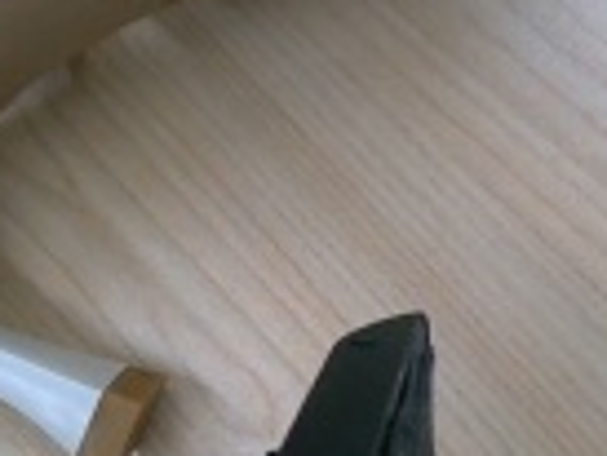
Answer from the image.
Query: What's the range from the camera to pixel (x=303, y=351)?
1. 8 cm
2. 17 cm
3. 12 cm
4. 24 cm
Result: 2. 17 cm
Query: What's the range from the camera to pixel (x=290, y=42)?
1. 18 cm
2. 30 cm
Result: 1. 18 cm
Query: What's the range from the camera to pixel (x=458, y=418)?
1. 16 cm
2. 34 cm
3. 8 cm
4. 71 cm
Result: 1. 16 cm
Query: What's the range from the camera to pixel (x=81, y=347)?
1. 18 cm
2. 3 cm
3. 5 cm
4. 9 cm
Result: 1. 18 cm
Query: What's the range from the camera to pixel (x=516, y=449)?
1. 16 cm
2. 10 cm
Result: 1. 16 cm
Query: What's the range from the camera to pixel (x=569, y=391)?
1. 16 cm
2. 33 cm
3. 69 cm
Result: 1. 16 cm
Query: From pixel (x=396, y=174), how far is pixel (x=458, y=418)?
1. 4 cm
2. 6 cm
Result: 1. 4 cm
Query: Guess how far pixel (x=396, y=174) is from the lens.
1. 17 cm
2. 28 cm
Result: 1. 17 cm
